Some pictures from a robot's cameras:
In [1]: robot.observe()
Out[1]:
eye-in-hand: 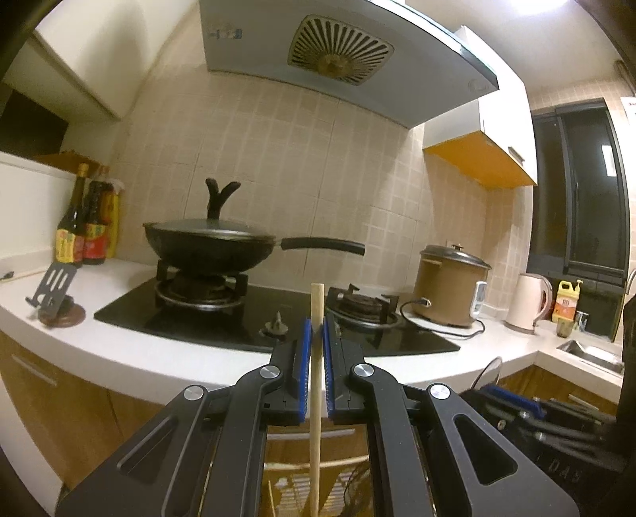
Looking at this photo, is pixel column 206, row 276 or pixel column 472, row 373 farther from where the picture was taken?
Pixel column 206, row 276.
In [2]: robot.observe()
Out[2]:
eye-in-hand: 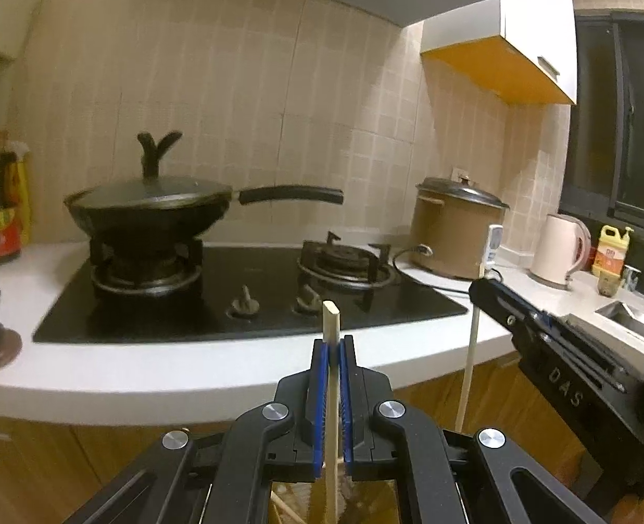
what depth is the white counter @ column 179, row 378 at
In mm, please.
295 mm.
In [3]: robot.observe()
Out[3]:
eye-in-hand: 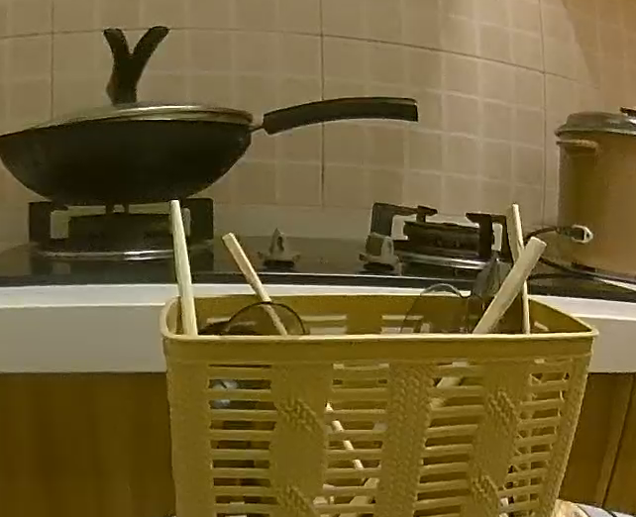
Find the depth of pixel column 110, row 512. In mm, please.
429 mm.
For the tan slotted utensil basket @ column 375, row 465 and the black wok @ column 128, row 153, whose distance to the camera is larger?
The black wok.
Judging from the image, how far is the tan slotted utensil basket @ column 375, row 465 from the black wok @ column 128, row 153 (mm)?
461 mm.
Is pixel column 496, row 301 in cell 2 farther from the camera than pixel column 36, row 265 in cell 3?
Nope.
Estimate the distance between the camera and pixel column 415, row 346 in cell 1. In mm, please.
457 mm.
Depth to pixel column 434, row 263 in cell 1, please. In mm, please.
710 mm.
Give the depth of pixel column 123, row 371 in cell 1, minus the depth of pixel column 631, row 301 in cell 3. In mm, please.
-410 mm.
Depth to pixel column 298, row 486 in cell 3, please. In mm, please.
226 mm.
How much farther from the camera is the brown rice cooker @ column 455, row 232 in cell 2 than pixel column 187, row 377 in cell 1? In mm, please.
527 mm.
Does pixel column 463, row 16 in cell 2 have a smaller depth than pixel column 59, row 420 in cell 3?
Nope.
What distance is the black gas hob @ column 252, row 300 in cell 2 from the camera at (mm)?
457 mm.
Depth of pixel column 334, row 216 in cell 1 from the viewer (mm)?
869 mm.
